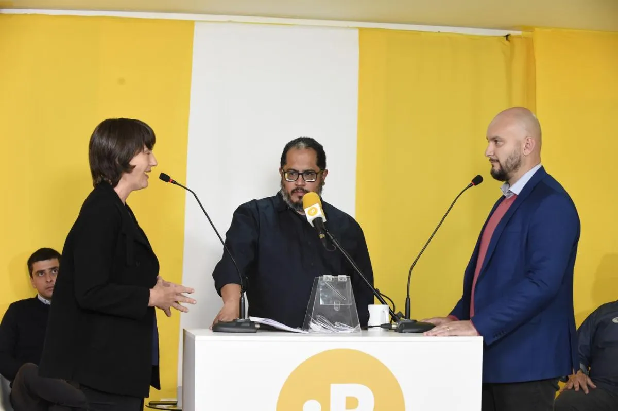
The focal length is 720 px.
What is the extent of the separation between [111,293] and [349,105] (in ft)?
8.50

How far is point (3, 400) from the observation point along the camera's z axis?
3.94 meters

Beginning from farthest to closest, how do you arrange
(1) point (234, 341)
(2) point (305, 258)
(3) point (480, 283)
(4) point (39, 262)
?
(4) point (39, 262)
(2) point (305, 258)
(3) point (480, 283)
(1) point (234, 341)

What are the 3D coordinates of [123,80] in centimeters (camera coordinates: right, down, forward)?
(-114, -77, 441)

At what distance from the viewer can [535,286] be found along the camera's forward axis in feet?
8.07

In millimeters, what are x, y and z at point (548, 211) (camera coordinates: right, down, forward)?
(858, 23, 2570)

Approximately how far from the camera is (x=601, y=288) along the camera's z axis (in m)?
4.47

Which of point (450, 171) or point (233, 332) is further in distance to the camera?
point (450, 171)

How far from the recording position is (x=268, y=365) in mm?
2139

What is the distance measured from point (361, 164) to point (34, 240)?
6.67ft

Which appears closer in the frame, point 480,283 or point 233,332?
point 233,332

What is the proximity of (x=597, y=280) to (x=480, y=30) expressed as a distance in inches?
68.9

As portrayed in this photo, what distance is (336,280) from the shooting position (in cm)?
239

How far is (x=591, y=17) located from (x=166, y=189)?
2.80 metres

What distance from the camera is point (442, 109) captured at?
15.0 ft

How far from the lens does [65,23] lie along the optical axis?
441 centimetres

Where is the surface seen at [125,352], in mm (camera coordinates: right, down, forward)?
(-587, 470, 2295)

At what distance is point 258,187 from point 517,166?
6.42ft

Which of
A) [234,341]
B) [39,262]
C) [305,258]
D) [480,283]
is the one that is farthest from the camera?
[39,262]

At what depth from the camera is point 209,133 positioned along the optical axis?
4410 millimetres

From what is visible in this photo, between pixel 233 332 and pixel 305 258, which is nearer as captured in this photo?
pixel 233 332

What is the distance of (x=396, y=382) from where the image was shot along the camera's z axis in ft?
7.18

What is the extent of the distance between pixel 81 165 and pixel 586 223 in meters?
3.13
